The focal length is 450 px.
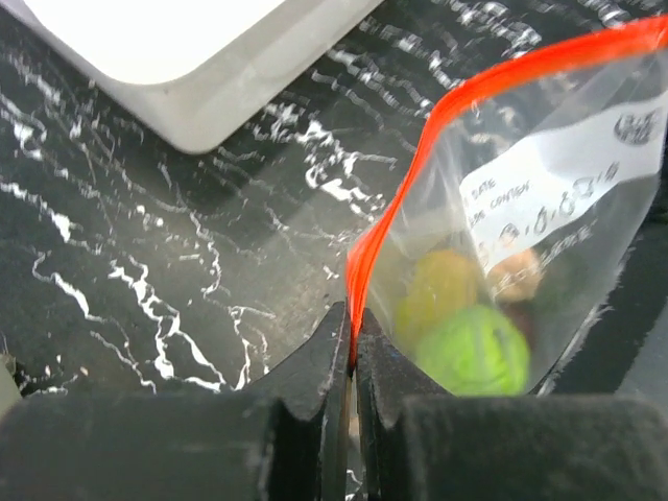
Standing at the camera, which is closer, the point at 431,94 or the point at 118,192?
the point at 118,192

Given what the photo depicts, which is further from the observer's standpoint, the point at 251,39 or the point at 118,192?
the point at 118,192

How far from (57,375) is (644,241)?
55.2cm

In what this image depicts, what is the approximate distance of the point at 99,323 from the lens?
0.390 metres

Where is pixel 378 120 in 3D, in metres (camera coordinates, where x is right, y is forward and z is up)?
(0.047, 0.467, 0.134)

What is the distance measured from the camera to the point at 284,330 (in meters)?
0.394

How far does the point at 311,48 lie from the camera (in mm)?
439

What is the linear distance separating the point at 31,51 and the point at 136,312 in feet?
0.991

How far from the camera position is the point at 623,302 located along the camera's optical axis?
0.413 metres

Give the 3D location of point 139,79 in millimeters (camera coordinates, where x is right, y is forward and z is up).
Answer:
(-125, 298, 110)

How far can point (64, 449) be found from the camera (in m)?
0.032

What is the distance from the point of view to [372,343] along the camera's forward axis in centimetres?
10.4

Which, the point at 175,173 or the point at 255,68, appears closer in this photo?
the point at 255,68

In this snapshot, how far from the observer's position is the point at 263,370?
383 mm

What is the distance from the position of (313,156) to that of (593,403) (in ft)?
1.418

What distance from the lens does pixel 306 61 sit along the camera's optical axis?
452 millimetres

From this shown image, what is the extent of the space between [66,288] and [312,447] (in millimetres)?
417

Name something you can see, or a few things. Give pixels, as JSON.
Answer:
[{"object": "thin red-orange zipper strip", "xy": [468, 99]}]
